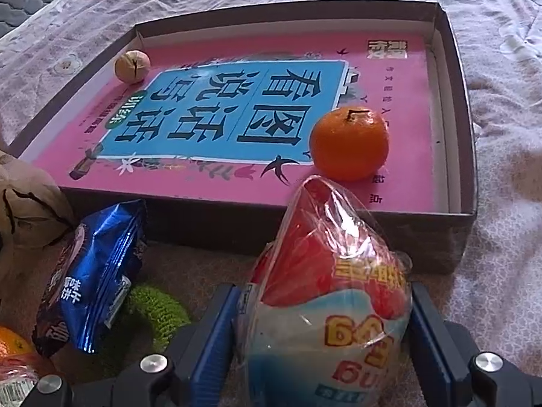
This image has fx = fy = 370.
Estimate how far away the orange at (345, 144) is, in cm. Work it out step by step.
Physical span ≈ 3.6 cm
Edges: (309, 144), (388, 144)
Span in the image = 388 - 309 = 79 px
Distance = focal length * physical span / span in the image = 370 * 3.6 / 79 = 16.9 cm
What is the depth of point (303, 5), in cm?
28.9
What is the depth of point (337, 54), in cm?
26.9
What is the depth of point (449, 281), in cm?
14.4
